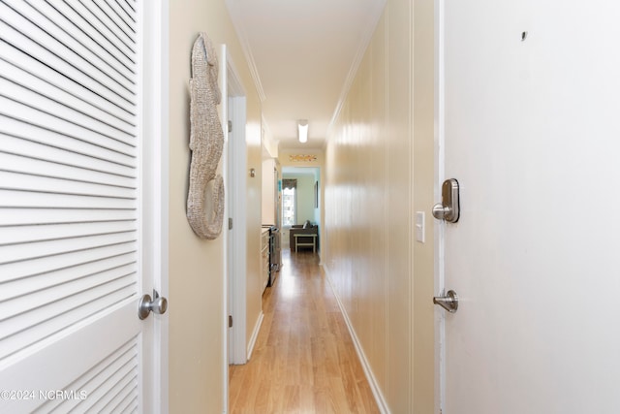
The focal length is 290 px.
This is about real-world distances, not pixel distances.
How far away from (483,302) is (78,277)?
3.10 feet

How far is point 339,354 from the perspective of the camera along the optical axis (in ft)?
8.00

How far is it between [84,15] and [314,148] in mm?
5712

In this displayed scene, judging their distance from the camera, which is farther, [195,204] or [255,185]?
[255,185]

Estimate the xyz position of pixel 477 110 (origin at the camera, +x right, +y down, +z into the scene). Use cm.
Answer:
(45, -26, 78)

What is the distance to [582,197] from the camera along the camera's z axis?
0.49 m

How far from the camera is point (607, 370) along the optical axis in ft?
1.50

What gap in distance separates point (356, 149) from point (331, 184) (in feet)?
7.23

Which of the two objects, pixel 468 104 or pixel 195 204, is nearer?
pixel 468 104

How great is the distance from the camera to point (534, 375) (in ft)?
1.94

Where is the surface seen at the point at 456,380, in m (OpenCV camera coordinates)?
(0.45, 0.53, 0.89)

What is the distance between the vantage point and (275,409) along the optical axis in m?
1.78

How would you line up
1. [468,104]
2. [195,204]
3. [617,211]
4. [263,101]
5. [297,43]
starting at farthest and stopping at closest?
[263,101]
[297,43]
[195,204]
[468,104]
[617,211]

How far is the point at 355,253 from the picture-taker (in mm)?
2713

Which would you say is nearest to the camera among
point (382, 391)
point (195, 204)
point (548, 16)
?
point (548, 16)

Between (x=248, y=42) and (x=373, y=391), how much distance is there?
2633 millimetres

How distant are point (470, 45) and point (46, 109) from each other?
1.00 m

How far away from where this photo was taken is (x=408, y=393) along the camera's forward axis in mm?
1312

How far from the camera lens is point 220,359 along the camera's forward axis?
156 cm

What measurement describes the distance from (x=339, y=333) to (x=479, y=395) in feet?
7.26

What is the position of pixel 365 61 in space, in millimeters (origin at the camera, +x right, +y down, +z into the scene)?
(423, -1103, 2197)

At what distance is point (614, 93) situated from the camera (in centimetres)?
44
